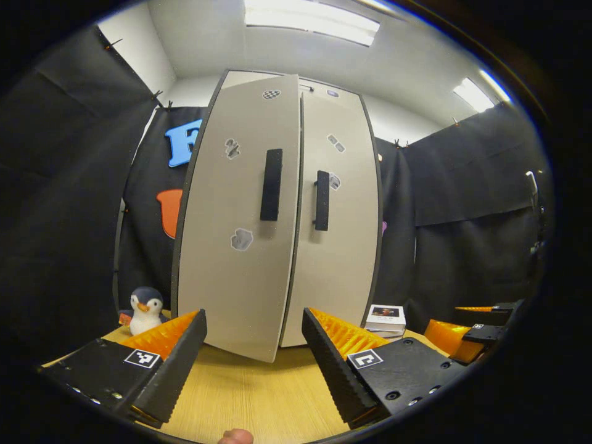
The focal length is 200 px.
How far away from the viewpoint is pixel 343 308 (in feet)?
1.42

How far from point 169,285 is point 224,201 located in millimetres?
783

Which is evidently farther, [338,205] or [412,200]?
[412,200]

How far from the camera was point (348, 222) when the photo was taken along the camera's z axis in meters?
0.45

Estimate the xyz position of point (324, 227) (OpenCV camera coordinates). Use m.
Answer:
(0.058, 0.013, 0.391)

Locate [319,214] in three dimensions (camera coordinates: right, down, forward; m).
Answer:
(0.046, -0.016, 0.390)

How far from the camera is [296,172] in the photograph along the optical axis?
0.37m

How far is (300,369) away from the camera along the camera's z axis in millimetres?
406

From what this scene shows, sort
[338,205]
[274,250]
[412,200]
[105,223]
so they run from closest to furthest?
[274,250] → [338,205] → [105,223] → [412,200]

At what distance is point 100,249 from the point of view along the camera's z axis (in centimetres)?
56.9

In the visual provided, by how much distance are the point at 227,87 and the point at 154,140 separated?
2.444 ft

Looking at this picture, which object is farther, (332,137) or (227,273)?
(332,137)

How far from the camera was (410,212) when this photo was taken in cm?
115.4

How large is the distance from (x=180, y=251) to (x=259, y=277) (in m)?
0.20

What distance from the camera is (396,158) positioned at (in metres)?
1.22

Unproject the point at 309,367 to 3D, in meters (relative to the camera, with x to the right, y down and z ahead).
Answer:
(0.067, 0.467, 0.417)

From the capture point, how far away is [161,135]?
2.956ft

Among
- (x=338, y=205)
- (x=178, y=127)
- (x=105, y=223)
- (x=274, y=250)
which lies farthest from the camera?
(x=178, y=127)

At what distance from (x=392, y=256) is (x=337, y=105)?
1001mm

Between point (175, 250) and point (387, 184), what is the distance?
1.24m

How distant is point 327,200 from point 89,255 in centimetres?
99.2

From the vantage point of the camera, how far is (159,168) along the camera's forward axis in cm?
87.2

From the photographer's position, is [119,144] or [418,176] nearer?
[119,144]
